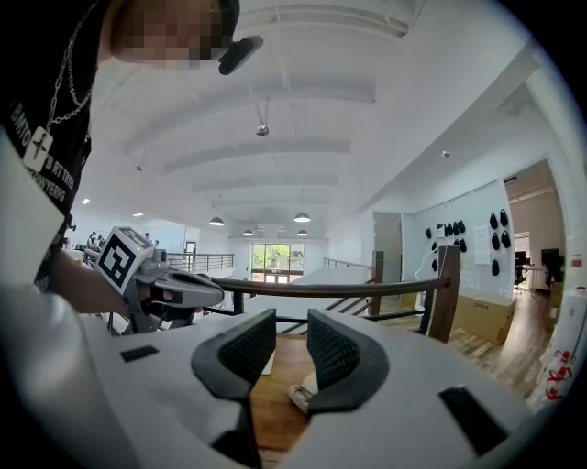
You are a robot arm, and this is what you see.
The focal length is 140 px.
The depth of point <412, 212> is 3.0 m.
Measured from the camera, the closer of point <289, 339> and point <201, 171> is point <289, 339>.
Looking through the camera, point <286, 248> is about 5.7 m away.
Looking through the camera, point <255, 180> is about 4.2 m away.
